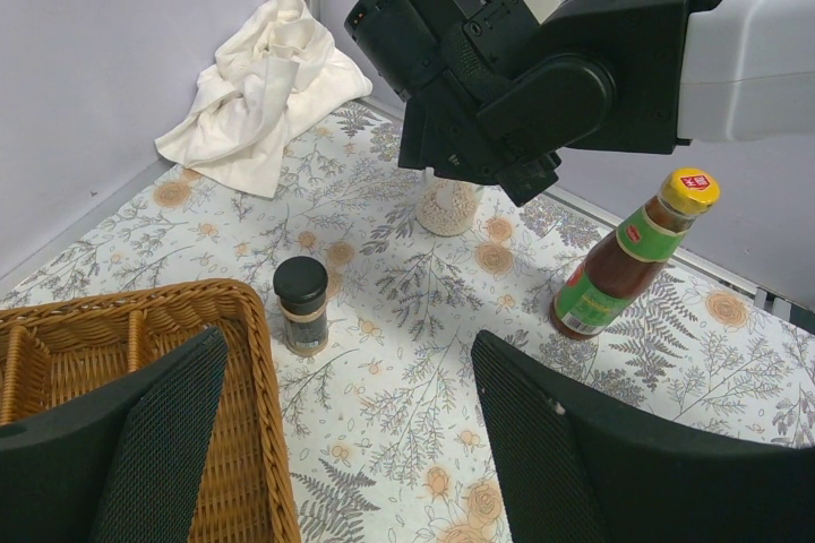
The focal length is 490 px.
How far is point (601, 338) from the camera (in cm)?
46.6
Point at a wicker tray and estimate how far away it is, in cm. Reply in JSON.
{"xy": [14, 361], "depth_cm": 36.0}
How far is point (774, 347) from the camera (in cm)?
46.9
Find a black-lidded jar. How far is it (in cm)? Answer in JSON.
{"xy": [300, 282], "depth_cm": 36.2}
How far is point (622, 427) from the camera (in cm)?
7.6
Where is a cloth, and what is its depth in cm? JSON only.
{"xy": [280, 79], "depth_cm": 50.4}
